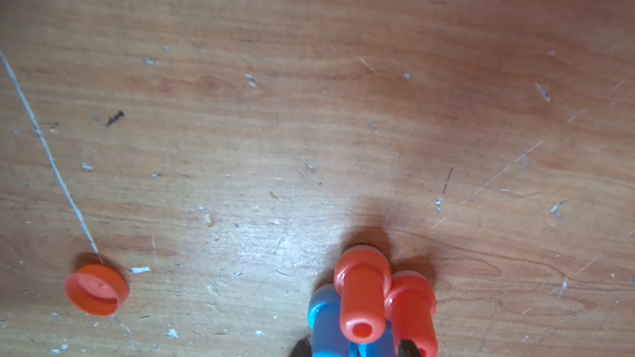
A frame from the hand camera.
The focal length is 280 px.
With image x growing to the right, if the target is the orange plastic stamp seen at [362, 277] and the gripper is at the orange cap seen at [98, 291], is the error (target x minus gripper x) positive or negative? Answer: positive
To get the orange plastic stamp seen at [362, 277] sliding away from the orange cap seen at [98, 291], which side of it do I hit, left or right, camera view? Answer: left
